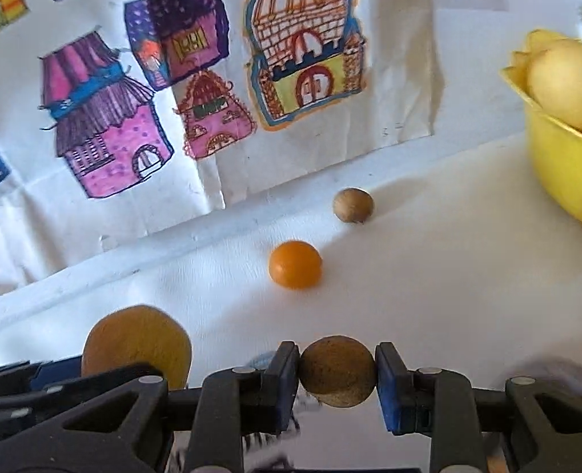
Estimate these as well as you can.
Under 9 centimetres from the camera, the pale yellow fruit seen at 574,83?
No
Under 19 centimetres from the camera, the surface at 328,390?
Yes
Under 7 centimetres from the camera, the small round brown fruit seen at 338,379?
No
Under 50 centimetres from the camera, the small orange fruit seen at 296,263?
Yes
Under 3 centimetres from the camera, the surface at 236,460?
No
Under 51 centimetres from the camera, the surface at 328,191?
Yes
